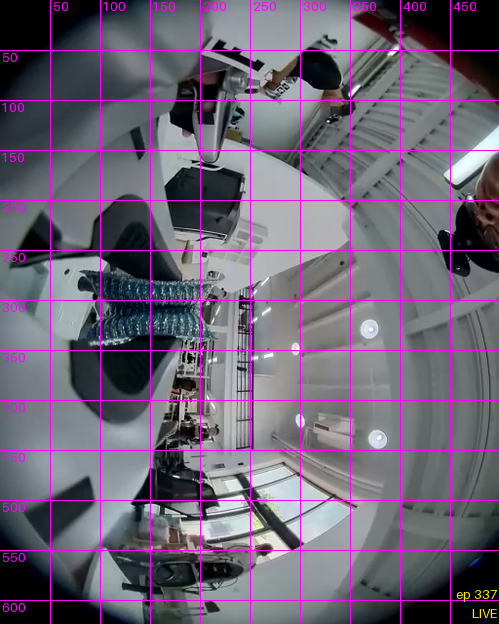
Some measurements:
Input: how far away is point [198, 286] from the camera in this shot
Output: ~0.10 m
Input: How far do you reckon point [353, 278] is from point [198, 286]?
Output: ~5.81 m
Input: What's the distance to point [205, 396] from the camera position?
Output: ~5.56 m
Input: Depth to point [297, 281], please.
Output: ~7.13 m
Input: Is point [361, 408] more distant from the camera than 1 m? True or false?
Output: true
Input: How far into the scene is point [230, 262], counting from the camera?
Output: ~3.25 m
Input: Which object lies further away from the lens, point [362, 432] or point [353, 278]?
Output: point [353, 278]
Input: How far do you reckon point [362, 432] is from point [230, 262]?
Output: ~5.80 m
